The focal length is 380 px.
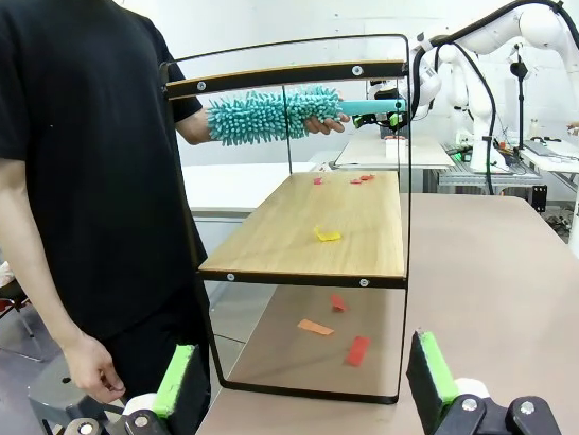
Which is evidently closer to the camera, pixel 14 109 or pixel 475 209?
pixel 14 109

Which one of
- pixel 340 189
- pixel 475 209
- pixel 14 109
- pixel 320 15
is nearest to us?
pixel 14 109

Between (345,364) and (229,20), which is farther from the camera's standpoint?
(229,20)

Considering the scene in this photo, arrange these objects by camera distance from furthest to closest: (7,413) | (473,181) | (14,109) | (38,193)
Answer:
(473,181) → (7,413) → (38,193) → (14,109)

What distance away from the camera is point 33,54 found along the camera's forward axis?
0.387 m

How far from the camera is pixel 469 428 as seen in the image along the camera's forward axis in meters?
0.080

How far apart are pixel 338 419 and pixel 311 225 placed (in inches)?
8.78

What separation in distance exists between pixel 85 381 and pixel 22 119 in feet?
1.199

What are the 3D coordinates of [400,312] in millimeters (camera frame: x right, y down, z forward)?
(163, 137, 533)

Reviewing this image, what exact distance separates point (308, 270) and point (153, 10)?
72.94 inches

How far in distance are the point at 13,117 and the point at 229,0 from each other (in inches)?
105.61

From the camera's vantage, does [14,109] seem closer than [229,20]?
Yes

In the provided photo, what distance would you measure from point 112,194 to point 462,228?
27.76 inches

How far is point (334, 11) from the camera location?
9.785ft

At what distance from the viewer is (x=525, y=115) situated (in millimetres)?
2858

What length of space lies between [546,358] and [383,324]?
9.22 inches

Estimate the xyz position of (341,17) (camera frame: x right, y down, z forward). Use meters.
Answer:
(0.452, -1.727, 2.986)

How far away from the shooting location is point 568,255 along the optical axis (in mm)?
632

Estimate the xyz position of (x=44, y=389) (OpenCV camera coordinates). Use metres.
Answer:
(-0.770, 0.524, 0.938)

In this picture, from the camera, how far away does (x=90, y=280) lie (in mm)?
497

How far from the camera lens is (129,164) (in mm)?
526

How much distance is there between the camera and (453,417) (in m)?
0.085

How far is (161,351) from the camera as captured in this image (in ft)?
2.028
